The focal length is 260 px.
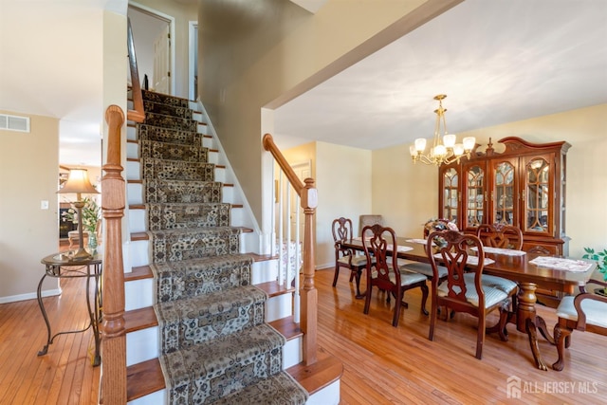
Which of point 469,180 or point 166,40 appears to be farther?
point 166,40

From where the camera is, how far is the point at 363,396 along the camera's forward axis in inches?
67.4

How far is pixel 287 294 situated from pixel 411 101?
252cm

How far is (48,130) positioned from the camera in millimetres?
3508

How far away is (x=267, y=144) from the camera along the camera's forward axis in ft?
7.08

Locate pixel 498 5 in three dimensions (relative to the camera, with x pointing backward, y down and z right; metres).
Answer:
(-1.58, -1.18, 1.17)

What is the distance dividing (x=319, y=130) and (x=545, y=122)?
305 cm

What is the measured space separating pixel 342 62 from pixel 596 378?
279cm

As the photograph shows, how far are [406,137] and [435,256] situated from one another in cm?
269

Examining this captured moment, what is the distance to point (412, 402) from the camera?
166 cm

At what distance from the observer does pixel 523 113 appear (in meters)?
3.37

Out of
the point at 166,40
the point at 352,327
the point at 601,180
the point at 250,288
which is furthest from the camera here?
the point at 166,40

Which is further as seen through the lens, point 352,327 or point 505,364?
point 352,327

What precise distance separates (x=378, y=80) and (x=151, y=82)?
589 cm

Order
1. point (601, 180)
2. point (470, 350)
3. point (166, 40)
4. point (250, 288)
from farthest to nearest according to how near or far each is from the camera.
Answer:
point (166, 40), point (601, 180), point (470, 350), point (250, 288)

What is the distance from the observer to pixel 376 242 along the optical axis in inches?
114

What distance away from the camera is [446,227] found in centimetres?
274

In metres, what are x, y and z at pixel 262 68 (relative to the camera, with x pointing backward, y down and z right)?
(-2.24, -1.14, -0.35)

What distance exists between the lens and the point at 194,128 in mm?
3246

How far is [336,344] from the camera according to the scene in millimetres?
2332

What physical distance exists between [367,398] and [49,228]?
4.32 meters

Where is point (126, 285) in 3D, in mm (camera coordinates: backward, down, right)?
(-1570, 498, -1055)

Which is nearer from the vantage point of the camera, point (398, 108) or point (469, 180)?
point (398, 108)
